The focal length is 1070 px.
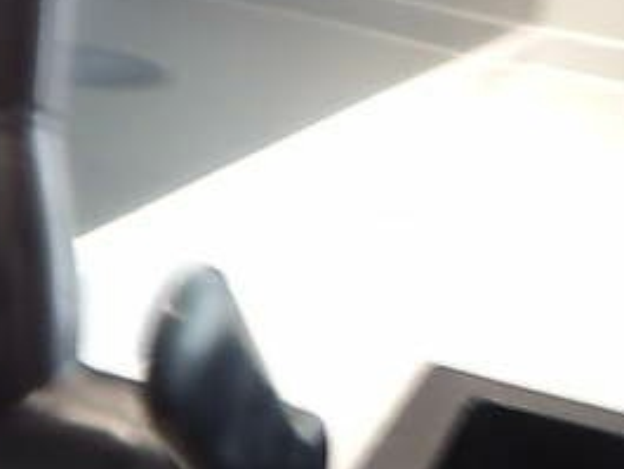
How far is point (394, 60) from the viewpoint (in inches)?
31.90

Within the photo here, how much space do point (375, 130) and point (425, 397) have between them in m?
0.335

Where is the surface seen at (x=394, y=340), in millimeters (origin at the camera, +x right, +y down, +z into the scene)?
(38, 49, 492)

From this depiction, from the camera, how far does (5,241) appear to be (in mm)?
201

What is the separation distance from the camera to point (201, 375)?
0.450 ft

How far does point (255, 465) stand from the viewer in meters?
0.165

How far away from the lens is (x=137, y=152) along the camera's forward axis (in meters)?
0.464

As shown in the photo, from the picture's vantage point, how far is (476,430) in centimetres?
43.3

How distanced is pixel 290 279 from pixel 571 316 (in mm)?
148

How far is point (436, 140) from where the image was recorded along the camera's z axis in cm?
91.8

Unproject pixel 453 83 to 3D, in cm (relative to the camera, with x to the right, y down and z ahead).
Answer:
(13.1, -14.0, 99.3)

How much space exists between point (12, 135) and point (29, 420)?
0.054 m

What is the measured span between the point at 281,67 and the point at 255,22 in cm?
5.0

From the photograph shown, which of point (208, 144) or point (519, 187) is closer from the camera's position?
point (208, 144)

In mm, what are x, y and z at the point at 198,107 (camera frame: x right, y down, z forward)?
(-53, -60, 512)

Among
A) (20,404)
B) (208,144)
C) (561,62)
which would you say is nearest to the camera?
(20,404)

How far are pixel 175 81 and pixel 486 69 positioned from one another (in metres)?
0.692

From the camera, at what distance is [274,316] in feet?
1.645

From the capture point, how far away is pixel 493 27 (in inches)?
43.65

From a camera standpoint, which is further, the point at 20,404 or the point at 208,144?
the point at 208,144

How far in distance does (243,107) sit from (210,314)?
0.434m

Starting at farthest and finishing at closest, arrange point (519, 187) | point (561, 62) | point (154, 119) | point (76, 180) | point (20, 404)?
point (561, 62) → point (519, 187) → point (154, 119) → point (76, 180) → point (20, 404)

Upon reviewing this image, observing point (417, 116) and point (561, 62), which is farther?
point (561, 62)
